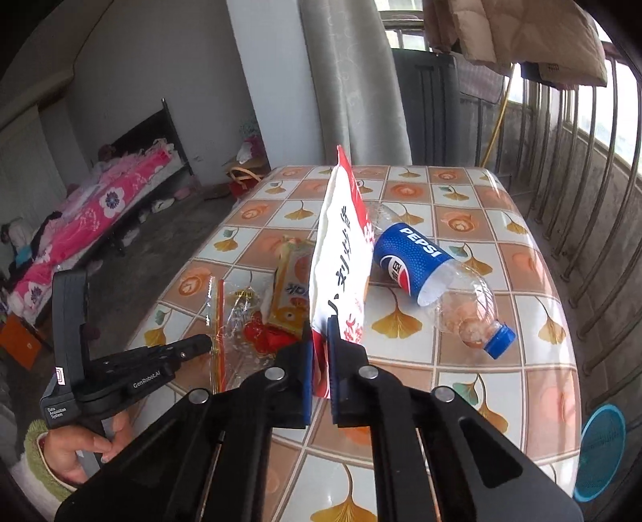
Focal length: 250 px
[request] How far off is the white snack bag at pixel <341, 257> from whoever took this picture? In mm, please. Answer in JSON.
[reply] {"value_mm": 144}
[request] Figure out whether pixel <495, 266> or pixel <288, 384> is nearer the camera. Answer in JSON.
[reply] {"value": "pixel <288, 384>"}
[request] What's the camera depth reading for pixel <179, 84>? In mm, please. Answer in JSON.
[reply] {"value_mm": 1372}
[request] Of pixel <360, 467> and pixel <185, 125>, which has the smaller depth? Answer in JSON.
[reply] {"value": "pixel <360, 467>"}
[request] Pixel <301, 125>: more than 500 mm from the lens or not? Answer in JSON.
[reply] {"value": true}
